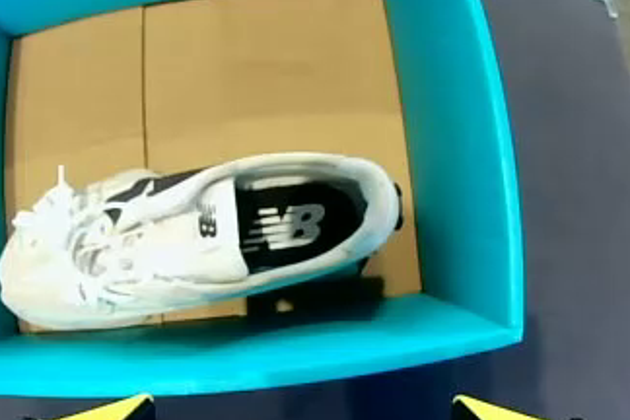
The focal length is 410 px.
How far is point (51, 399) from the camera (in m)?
0.31
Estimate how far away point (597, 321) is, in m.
0.35
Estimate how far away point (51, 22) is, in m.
0.28
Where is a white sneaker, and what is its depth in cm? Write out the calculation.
Pixel: (199, 234)
Opposite edges: (190, 174), (205, 304)
Span in pixels = √((205 − 190)² + (304 − 174)²) = 131 px
Real span ≈ 7.0 cm
Depth = focal length × real span / span in pixels = 410 × 7.0 / 131 = 21.9 cm
